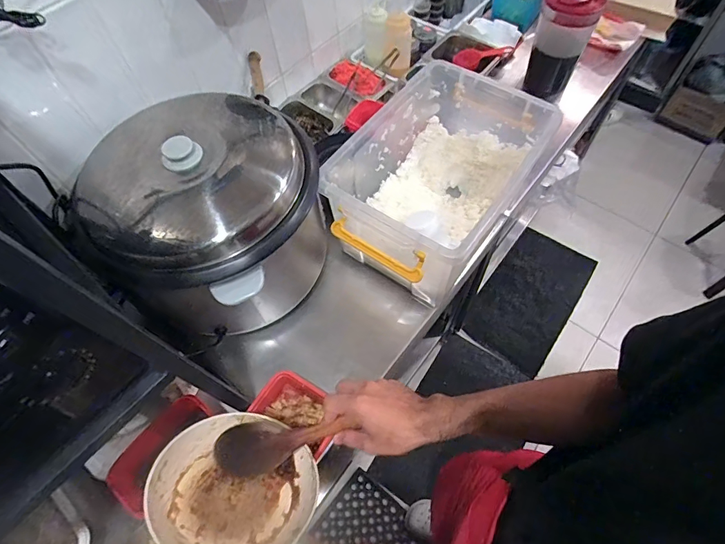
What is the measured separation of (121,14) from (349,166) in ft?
1.403

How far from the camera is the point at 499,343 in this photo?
1.674 m

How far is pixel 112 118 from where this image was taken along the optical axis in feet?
2.507

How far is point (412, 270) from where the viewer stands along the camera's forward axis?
68.2cm

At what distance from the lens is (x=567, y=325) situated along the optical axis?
5.504 feet

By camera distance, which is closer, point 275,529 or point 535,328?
point 275,529

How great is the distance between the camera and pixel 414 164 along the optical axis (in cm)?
94.2

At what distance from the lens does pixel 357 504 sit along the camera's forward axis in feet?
4.529

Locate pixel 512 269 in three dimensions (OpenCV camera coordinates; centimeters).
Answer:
(65.6, -0.9, 178.6)

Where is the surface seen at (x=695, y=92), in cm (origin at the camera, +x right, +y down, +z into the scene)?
(163.7, -88.0, 197.2)

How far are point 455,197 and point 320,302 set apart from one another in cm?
38.2

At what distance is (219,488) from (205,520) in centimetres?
4.1

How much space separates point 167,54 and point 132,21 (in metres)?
0.082

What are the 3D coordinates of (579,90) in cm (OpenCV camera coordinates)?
(61.6, -51.2, 115.3)

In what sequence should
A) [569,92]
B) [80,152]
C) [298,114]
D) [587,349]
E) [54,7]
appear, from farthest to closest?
[587,349] → [569,92] → [298,114] → [80,152] → [54,7]

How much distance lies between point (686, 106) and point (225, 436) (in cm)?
255.7

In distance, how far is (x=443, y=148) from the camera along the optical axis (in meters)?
0.940

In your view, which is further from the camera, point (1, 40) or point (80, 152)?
point (80, 152)

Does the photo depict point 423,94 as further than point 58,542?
Yes

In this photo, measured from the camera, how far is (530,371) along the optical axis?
5.348ft

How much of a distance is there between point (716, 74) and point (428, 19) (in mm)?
1566

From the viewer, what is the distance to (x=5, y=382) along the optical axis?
51.0 centimetres

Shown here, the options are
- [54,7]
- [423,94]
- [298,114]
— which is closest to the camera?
[54,7]
